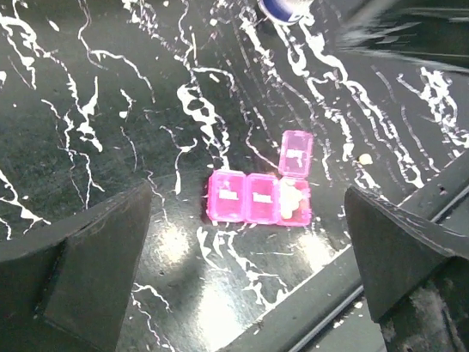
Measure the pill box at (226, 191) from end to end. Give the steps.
Actual size ≈ 4.0 cm
Endpoints: (226, 220), (227, 170)
Apparent size = √((227 - 226)² + (220 - 170)²) = 50 px
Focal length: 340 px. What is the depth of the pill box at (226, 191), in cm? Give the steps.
Distance = focal length · actual size / apparent size = 340 · 4.0 / 50 = 27.2 cm
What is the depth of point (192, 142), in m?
0.288
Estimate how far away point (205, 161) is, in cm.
28.6
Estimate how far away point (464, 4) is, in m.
0.151
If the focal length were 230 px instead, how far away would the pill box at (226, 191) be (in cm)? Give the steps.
Distance = focal length · actual size / apparent size = 230 · 4.0 / 50 = 18.4 cm
